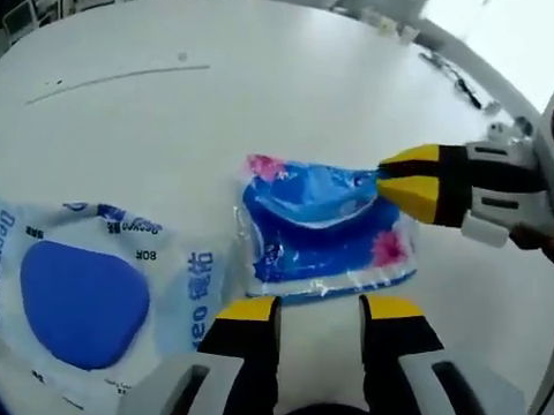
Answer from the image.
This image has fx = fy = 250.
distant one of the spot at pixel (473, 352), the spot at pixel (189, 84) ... spot at pixel (189, 84)
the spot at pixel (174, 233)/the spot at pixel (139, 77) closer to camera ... spot at pixel (174, 233)
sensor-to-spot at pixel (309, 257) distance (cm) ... 15.9
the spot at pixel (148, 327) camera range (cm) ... 10.9
